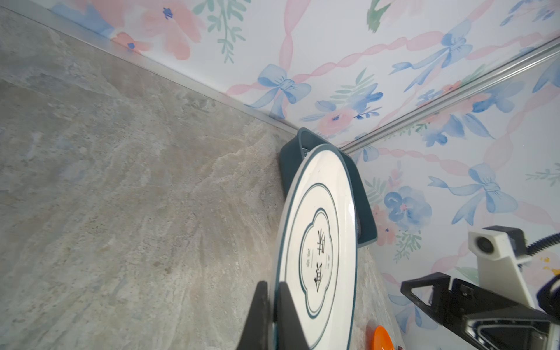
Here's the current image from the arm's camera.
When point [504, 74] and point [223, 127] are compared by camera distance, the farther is point [504, 74].
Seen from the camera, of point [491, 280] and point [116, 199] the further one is point [491, 280].
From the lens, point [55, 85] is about 7.4 in away.
